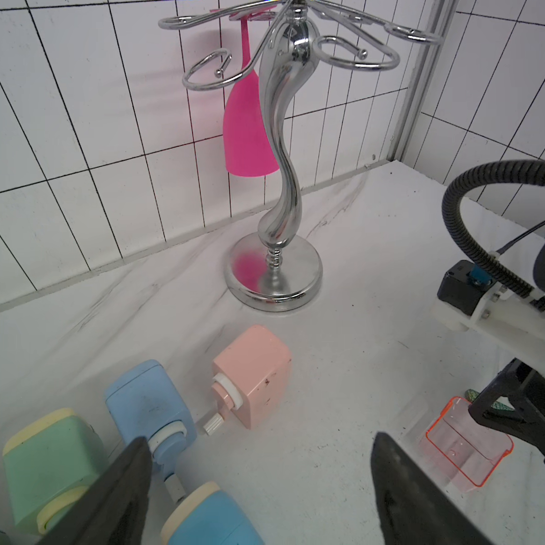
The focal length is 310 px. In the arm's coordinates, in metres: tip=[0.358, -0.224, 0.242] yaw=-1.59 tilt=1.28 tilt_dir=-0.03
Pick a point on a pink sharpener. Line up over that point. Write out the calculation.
Pink sharpener: at (257, 373)
Spot straight below the gripper: below the picture
Gap right in the picture ≈ 0.011 m
Gap up in the picture ≈ 0.105 m
Picture right, in the arm's axes = (cos(yaw), sin(yaw)) = (cos(-1.59), sin(-1.59)) = (-0.019, -1.000)
Picture up, in the arm's axes = (-sin(yaw), cos(yaw)) = (1.000, -0.019)
Move = gap right × picture right + gap up × picture up = 0.011 × (-0.019, -1.000) + 0.105 × (1.000, -0.019) = (0.105, -0.013) m
Goal = tip + move = (0.358, -0.224) + (0.105, -0.013) = (0.463, -0.237) m
Length of the move = √(0.105² + (-0.013)²) = 0.106 m
Lined up before the move (within 0.02 m)? 0.106 ≥ 0.02, so no
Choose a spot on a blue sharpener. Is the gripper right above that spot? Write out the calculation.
Blue sharpener: at (146, 400)
Spot straight below the gripper: below the picture
Gap right in the picture ≈ -0.082 m
Gap up in the picture ≈ 0.081 m
Picture right, in the arm's axes = (cos(yaw), sin(yaw)) = (cos(-1.59), sin(-1.59)) = (-0.019, -1.000)
Picture up, in the arm's axes = (-sin(yaw), cos(yaw)) = (1.000, -0.019)
Move = gap right × picture right + gap up × picture up = -0.082 × (-0.019, -1.000) + 0.081 × (1.000, -0.019) = (0.083, 0.080) m
Goal = tip + move = (0.358, -0.224) + (0.083, 0.080) = (0.441, -0.144) m
Length of the move = √(0.083² + 0.080²) = 0.115 m
Lined up (within 0.02 m)? 0.115 ≥ 0.02, so no
